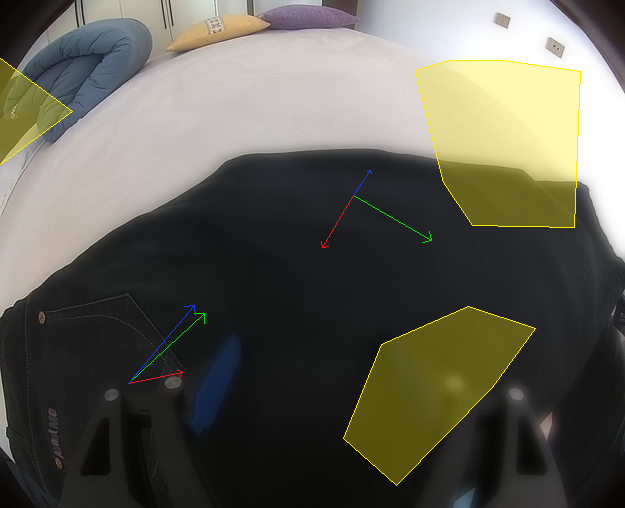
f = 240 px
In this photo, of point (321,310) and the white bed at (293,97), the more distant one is the white bed at (293,97).
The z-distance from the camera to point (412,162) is 154 mm.
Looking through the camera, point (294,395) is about 97 mm away.
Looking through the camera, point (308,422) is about 91 mm away.
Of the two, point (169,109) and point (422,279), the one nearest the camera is point (422,279).
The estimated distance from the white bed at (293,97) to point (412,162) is 167 mm.
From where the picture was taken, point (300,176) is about 150 mm away.
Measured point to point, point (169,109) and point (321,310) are 339 mm apart.
